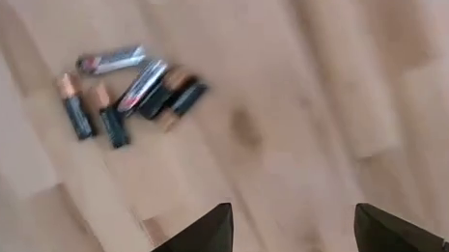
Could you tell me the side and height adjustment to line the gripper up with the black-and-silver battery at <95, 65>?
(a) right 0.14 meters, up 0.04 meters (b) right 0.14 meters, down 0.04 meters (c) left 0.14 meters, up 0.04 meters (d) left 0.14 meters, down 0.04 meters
(c) left 0.14 meters, up 0.04 meters

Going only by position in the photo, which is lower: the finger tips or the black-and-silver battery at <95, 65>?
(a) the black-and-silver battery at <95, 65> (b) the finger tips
(b) the finger tips

